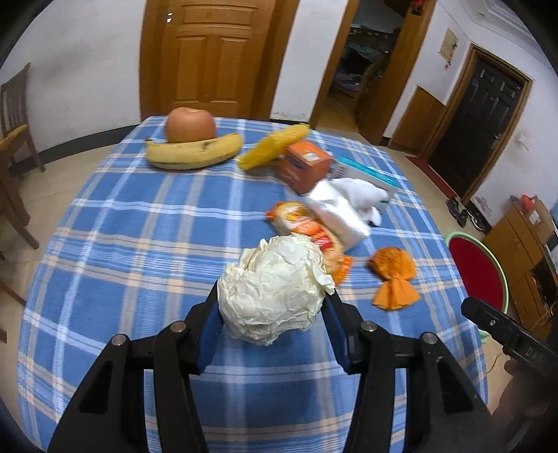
**Question:** What horizontal direction, left or right, takes the silver packet to the blue plaid cloth near <144, 241> in this picture?
**Answer:** Left

**Question:** Is the silver packet narrow enough to fit between gripper fingers opened all the way to 0.01 m? (Y/N)
**Answer:** N

**Question:** What horizontal direction, left or right, takes the blue plaid cloth near <144, 241> to the white tissue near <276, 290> in this picture?
**Answer:** Right

**Question:** If someone dragged the white tissue to the blue plaid cloth near <144, 241>, would that drag bring the object closer to the camera or farther from it?
**Answer:** Farther

